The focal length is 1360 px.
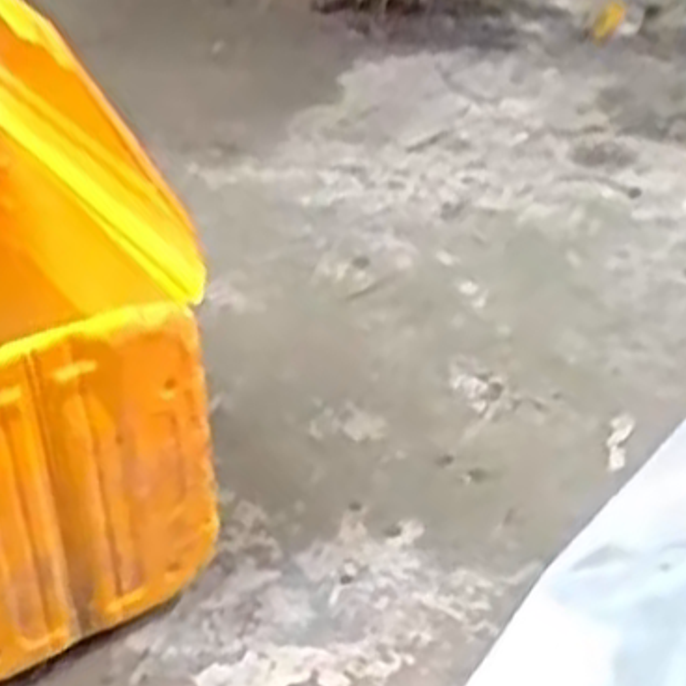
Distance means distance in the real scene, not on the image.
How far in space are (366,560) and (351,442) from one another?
0.440ft

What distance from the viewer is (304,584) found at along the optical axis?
38.18 inches

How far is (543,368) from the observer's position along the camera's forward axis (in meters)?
1.210

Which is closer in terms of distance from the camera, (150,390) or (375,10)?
(150,390)

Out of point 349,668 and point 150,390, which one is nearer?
point 150,390

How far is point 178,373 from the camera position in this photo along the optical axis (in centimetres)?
81.3

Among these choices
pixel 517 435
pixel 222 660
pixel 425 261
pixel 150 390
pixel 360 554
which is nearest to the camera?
pixel 150 390

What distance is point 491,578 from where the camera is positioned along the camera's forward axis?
976 mm

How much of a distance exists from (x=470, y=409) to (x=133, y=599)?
0.388 m

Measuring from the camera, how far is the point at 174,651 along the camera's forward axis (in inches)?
35.67

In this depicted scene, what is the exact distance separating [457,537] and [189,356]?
12.48 inches

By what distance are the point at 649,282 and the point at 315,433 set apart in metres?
0.425

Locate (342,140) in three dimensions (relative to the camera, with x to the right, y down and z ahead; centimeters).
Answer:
(-0.2, -22.2, 151.9)

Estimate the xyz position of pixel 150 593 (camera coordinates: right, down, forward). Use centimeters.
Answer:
(-13.0, 16.9, 90.6)

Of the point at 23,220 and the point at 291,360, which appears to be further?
the point at 291,360

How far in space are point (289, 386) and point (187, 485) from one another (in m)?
0.309

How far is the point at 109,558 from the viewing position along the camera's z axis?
0.860 metres

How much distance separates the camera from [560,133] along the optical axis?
5.074ft

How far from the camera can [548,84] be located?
1.613 m

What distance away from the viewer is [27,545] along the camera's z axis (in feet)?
2.668

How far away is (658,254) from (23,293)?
2.074 ft

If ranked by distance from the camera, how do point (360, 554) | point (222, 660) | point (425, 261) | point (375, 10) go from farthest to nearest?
point (375, 10)
point (425, 261)
point (360, 554)
point (222, 660)

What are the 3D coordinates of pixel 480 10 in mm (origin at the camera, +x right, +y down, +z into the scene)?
(165, -400, 1682)
